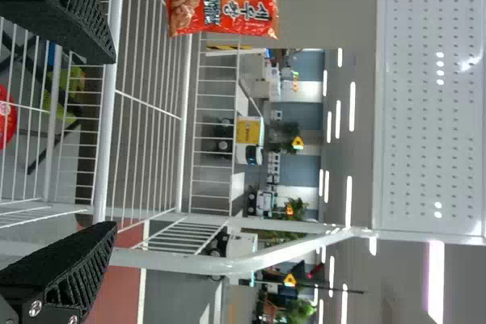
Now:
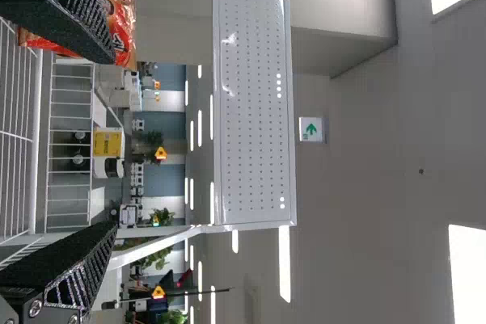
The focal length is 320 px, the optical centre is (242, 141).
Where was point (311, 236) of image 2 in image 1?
[477, 253]
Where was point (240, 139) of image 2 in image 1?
[410, 123]
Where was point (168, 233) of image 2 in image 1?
[314, 231]
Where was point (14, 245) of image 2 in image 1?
[163, 221]
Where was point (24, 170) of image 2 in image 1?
[172, 148]
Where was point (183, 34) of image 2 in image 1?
[328, 14]
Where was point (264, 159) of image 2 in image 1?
[445, 151]
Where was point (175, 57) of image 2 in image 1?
[318, 41]
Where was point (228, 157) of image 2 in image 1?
[393, 145]
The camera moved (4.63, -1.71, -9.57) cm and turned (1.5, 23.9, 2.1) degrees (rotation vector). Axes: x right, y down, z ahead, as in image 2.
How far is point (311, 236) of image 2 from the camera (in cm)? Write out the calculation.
Same point in image 1: (477, 253)
Lens distortion: small
Without the rotation = (477, 253) rotated by (-1.5, -23.9, -2.1) degrees = (317, 237)
Disparity in x = 317 - 311 = 6 px, too small to triangulate
Depth: about 310.7 cm
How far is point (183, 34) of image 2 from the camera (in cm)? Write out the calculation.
Same point in image 1: (328, 14)
Lens distortion: small
Without the rotation = (328, 14) rotated by (-1.5, -23.9, -2.1) degrees = (188, 26)
Disparity in y = 26 - 34 = -8 px, too small to triangulate
Depth: about 193.9 cm
